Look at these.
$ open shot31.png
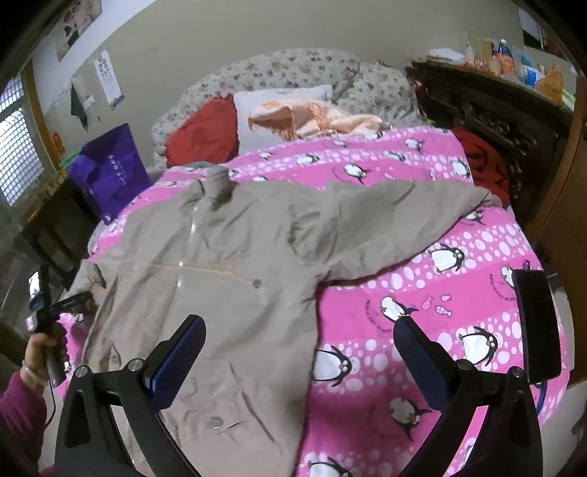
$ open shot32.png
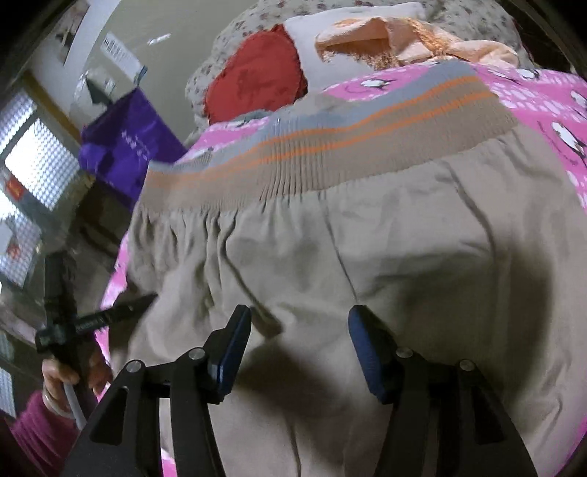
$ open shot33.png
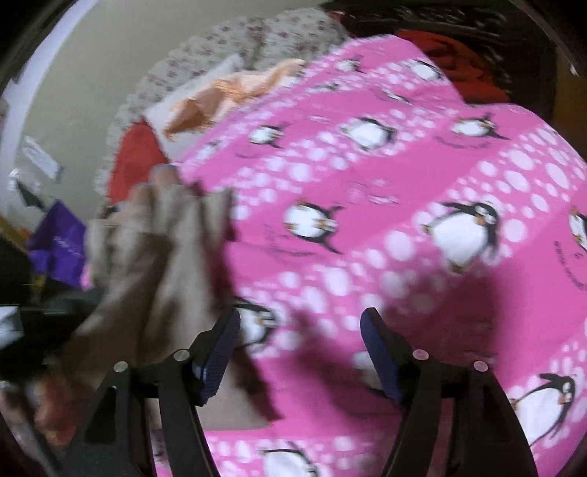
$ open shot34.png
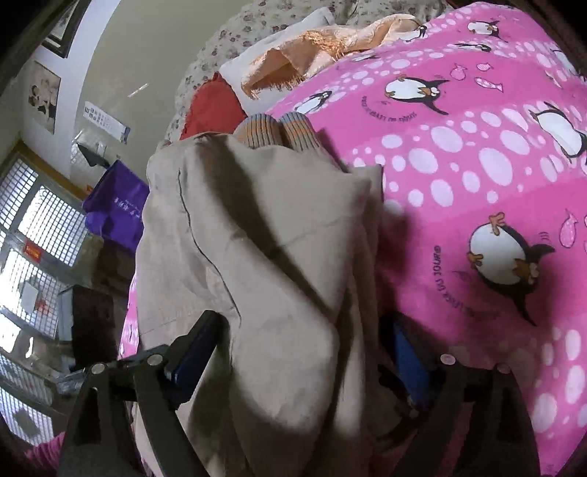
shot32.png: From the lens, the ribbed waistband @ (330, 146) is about 11.8 cm away.
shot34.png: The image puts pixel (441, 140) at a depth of 10.3 cm.
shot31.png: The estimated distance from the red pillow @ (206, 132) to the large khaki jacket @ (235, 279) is 77.6 cm.
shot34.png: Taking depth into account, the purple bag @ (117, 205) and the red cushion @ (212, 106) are 47.0 cm apart.
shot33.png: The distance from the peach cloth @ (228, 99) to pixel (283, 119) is 38.4 cm.
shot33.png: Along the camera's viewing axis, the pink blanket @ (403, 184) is 15.9 cm out.
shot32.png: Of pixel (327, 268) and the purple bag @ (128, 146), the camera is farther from the purple bag @ (128, 146).
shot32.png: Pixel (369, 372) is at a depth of 7.2 cm.
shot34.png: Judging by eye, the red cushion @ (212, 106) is 60.9 cm from the camera.
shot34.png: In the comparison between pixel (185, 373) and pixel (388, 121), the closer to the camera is pixel (185, 373).
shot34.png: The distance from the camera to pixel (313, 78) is 25.7 cm.
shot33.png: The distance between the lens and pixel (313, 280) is 17.4 cm.
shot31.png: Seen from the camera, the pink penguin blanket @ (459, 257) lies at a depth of 25.7 cm.
